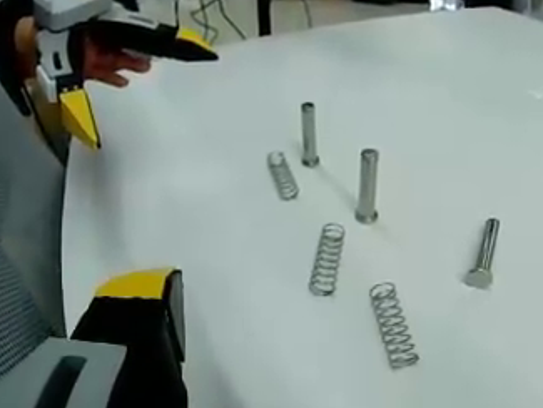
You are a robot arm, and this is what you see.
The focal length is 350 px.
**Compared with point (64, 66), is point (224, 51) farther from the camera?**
yes

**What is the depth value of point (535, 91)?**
about 38.6 centimeters

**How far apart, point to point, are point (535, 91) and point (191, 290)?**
about 50.3 centimeters

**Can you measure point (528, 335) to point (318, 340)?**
about 12.2 centimeters

